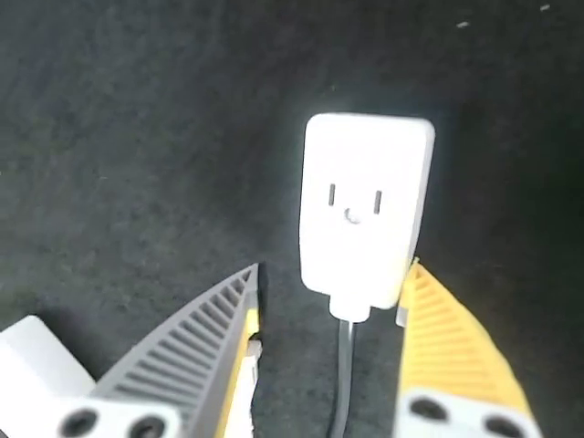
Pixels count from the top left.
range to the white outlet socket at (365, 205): 109 mm
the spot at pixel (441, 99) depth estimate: 119 mm
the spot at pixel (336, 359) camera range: 145 mm
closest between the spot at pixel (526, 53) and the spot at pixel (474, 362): The spot at pixel (474, 362)
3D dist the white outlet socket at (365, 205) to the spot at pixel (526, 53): 60 mm
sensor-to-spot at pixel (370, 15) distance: 117 mm
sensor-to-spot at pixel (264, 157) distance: 132 mm
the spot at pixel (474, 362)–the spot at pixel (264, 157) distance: 81 mm
